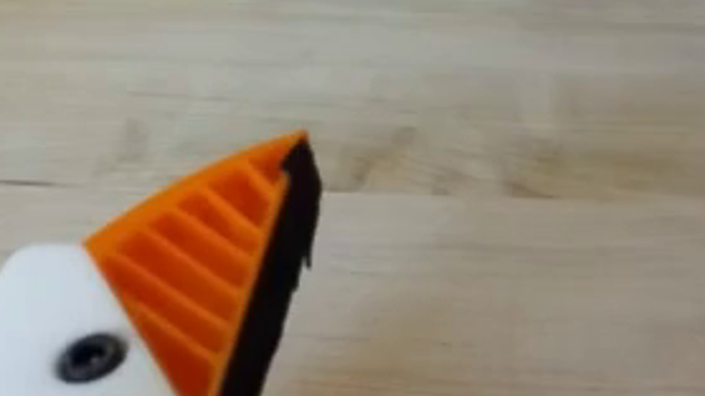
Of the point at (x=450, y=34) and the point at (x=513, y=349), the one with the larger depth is the point at (x=450, y=34).
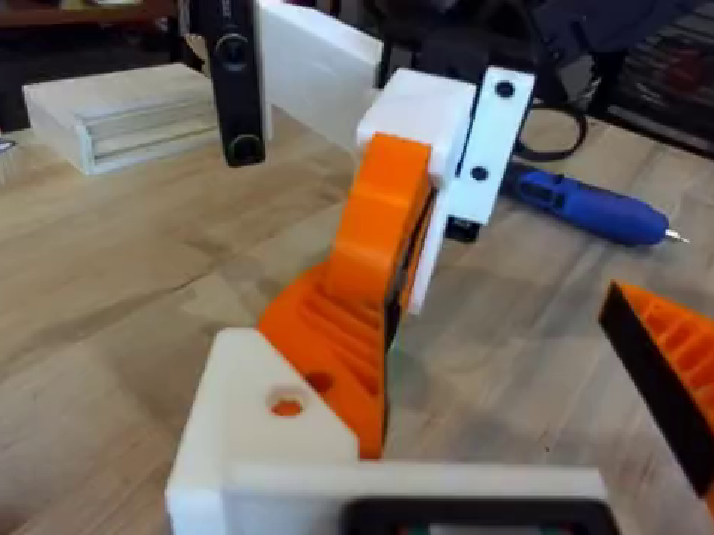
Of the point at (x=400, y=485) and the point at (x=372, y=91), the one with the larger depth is the point at (x=372, y=91).
